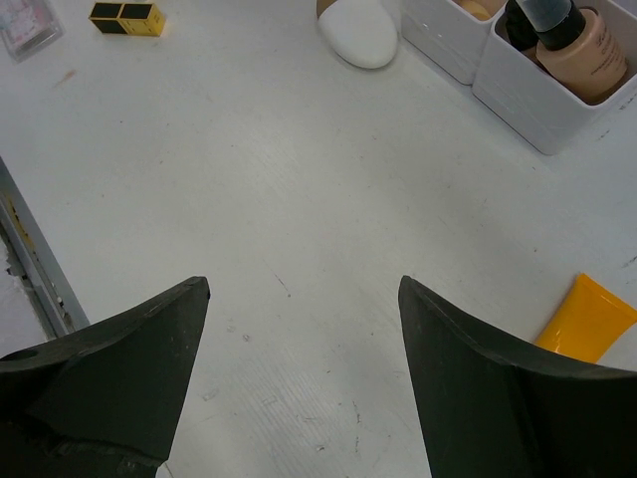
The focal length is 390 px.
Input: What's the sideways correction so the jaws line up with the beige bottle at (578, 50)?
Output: 16.0 centimetres right
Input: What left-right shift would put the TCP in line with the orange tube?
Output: 19.3 centimetres right
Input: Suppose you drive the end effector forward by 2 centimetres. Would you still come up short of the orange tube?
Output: Yes
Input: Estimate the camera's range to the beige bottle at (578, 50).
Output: 22.9 centimetres
